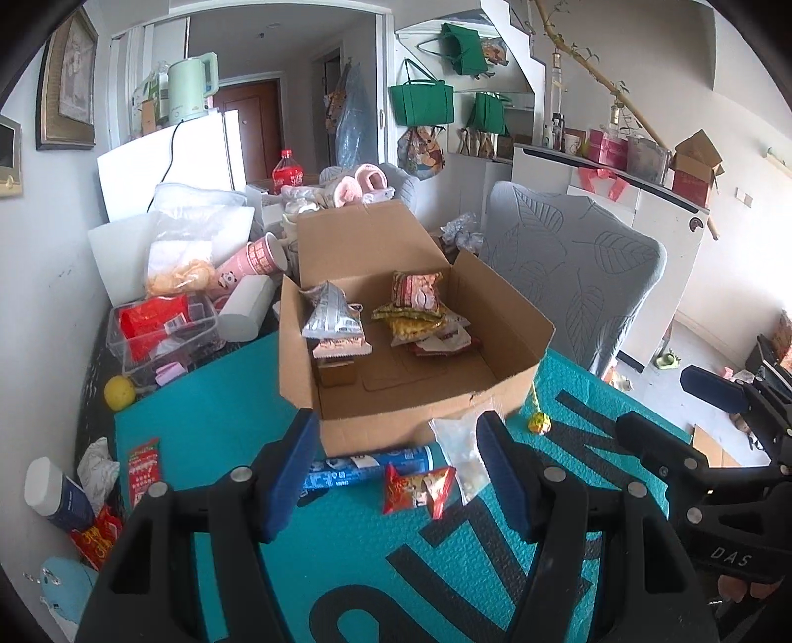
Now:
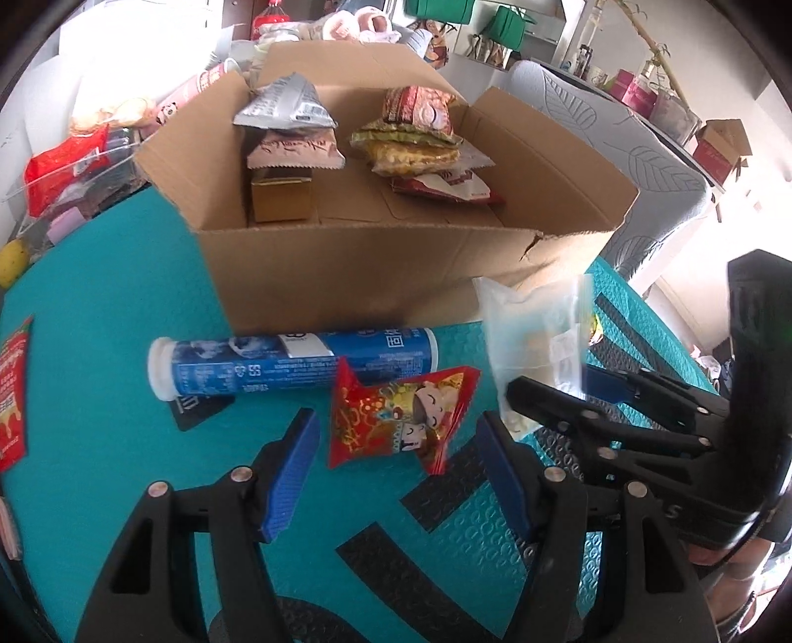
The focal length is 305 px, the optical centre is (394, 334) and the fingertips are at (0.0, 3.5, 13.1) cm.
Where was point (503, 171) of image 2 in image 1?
[477, 325]
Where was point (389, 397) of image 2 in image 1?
[410, 481]
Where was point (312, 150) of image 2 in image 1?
[351, 344]
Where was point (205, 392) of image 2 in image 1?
[314, 487]
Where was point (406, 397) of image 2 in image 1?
[418, 480]
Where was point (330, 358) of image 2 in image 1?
[378, 467]
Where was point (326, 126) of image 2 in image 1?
[358, 332]
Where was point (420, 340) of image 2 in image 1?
[422, 454]
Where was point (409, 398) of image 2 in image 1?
[419, 481]
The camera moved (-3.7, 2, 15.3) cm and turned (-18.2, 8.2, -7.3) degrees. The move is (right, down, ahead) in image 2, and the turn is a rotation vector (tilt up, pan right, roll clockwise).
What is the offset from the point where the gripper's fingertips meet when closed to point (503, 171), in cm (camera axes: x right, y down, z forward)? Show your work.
In image 1: (477, 325)
Lens distortion: too large to triangulate
Estimated depth ≈ 25.1 cm
Right of the camera ≈ 10.5 cm
Down from the camera ≈ -15.7 cm
Offset = (right, down, depth) - fingertips = (10.5, -15.7, 25.1) - (0.0, 3.5, 13.1) = (10.5, -19.2, 12.0) cm
Between the fingers? no
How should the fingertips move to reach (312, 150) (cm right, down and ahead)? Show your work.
In image 1: (351, 344)
Lens distortion: too large to triangulate
Estimated depth ≈ 17.8 cm
Right of the camera ≈ -5.7 cm
Down from the camera ≈ -12.8 cm
Offset = (right, down, depth) - fingertips = (-5.7, -12.8, 17.8) - (0.0, 3.5, 13.1) = (-5.7, -16.3, 4.7) cm
Between the fingers? no
